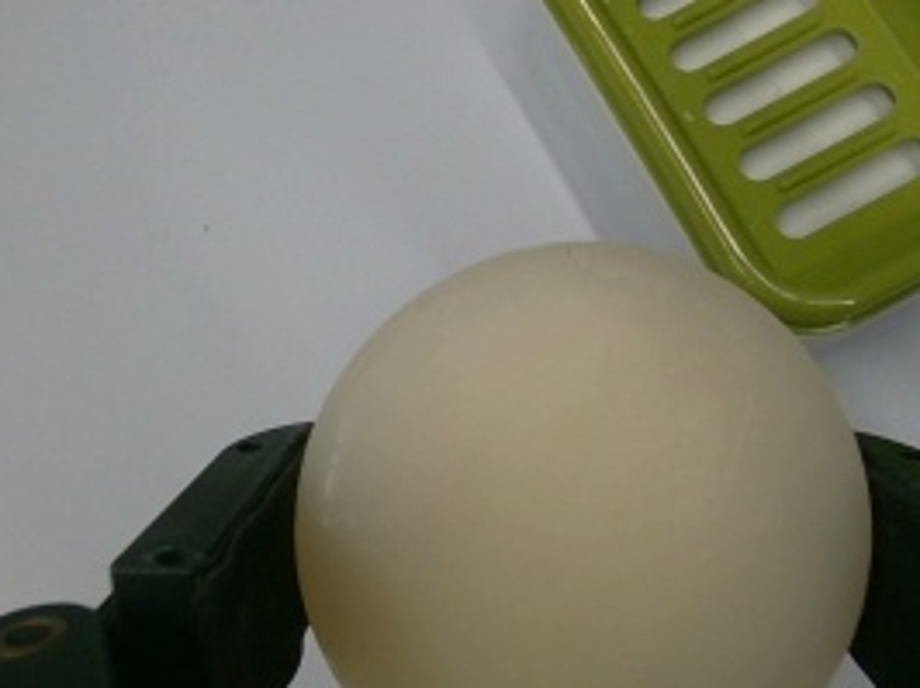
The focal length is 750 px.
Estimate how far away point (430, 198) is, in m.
0.20
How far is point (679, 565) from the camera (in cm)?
7.5
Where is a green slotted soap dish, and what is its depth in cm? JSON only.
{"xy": [869, 133], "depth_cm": 18.6}
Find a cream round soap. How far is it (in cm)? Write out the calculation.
Position in the image: (582, 516)
Endpoints: (299, 528), (866, 528)
Size in pixels = 866 − 299 = 567 px
Real size ≈ 6.1 cm
Depth = focal length × real size / size in pixels = 750 × 6.1 / 567 = 8.1 cm
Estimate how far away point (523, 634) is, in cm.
7.6
